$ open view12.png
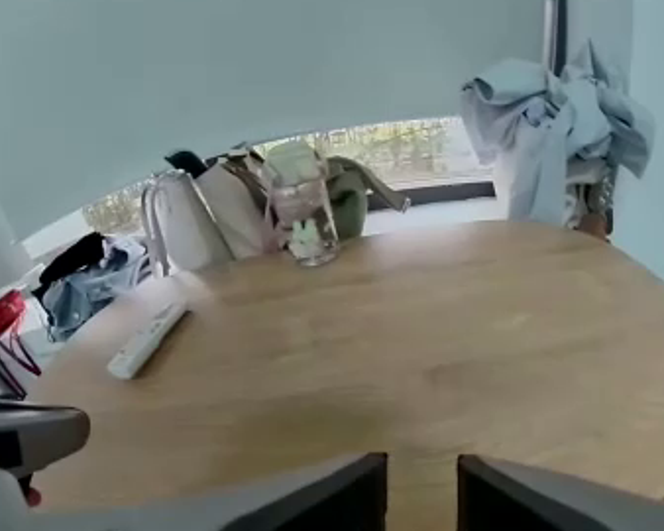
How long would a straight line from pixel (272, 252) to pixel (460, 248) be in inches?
13.5 in
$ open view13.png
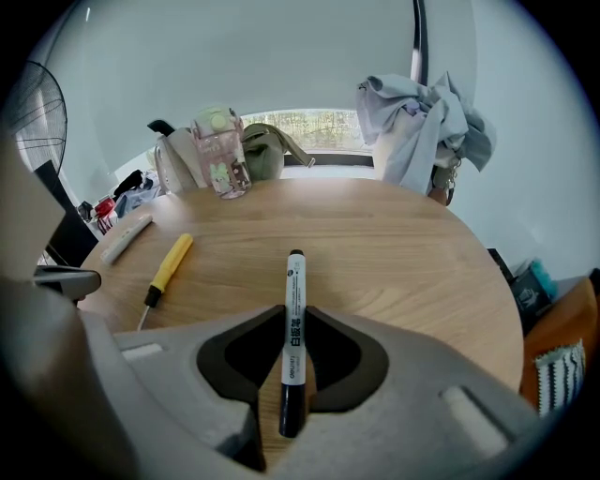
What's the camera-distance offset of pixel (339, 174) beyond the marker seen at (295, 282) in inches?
16.2 in
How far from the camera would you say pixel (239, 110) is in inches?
16.3 in
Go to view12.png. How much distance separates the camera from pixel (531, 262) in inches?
14.0 in
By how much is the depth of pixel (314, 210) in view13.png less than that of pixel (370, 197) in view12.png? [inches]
22.5 in
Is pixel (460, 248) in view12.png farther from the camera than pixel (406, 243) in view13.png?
yes
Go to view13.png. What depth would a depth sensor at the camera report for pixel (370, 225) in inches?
7.6 in
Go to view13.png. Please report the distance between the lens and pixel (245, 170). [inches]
10.6 in
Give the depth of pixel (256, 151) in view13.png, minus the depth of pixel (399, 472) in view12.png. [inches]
4.9 in
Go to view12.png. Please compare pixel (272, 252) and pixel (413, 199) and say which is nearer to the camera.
pixel (272, 252)
